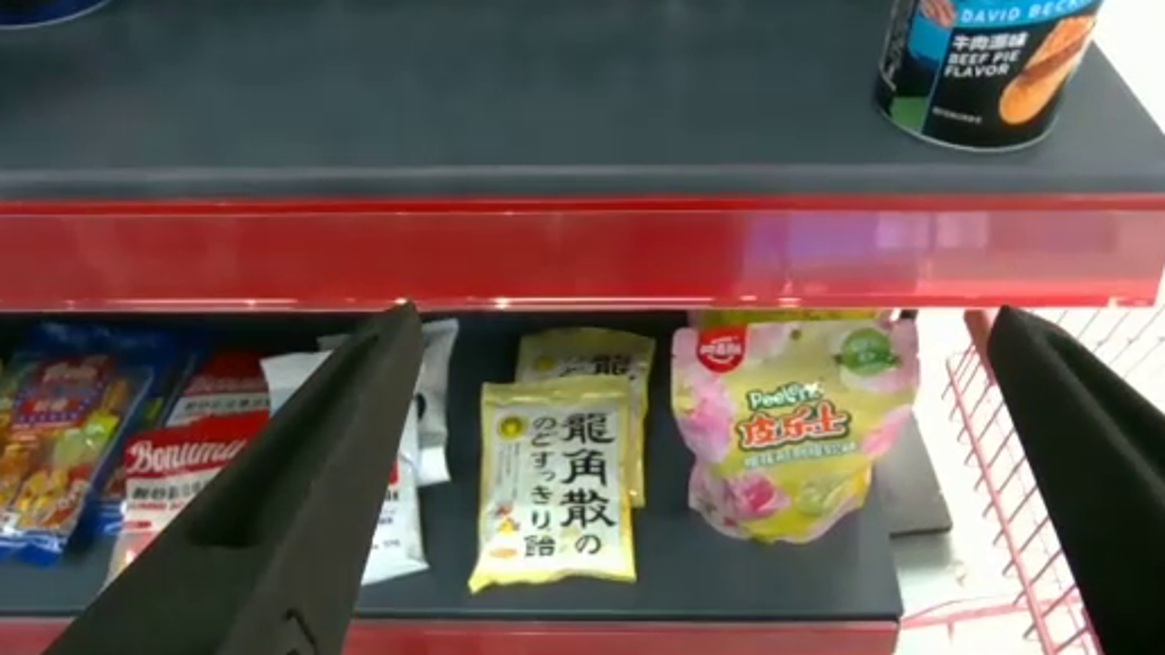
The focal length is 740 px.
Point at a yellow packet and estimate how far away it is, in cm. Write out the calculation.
Pixel: (554, 516)
Opposite edges: (481, 484), (623, 480)
Span in pixels = sqrt((623 - 481)**2 + (484 - 480)**2) = 142 px
Real span ~ 12.0 cm
Depth = focal length * real span / span in pixels = 740 * 12.0 / 142 = 62.5 cm
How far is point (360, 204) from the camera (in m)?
0.255
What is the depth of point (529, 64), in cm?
29.9
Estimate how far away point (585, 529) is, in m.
0.598
